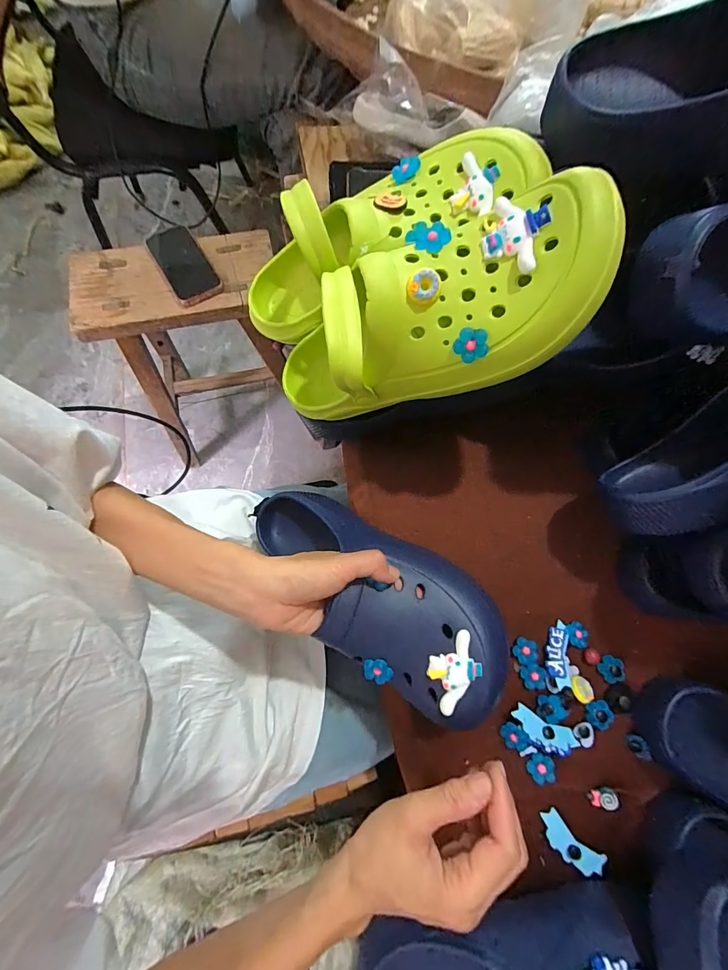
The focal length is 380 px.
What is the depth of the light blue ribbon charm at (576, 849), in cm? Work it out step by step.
Endpoints: (539, 815), (603, 873)
True size ≈ 7.7 cm
Size in the image = √((603 − 539)² + (873 − 815)²) = 86 px
Distance from the camera = focal length × true size ÷ size in the image = 380 × 7.7 ÷ 86 = 34.0 cm
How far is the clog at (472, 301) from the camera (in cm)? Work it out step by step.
Endpoints: (283, 379), (626, 234)
True size ≈ 29.6 cm
Size in the image = √((626 − 283)² + (379 − 234)²) = 372 px
Distance from the camera = focal length × true size ÷ size in the image = 380 × 29.6 ÷ 372 = 30.2 cm
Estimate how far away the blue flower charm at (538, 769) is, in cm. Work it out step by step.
Endpoints: (540, 753), (540, 785)
True size ≈ 3.0 cm
Size in the image = 785 − 753 = 32 px
Distance from the camera = focal length × true size ÷ size in the image = 380 × 3.0 ÷ 32 = 35.6 cm
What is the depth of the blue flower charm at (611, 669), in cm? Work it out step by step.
Endpoints: (609, 654), (609, 685)
True size ≈ 3.0 cm
Size in the image = 685 − 654 = 31 px
Distance from the camera = focal length × true size ÷ size in the image = 380 × 3.0 ÷ 31 = 36.8 cm
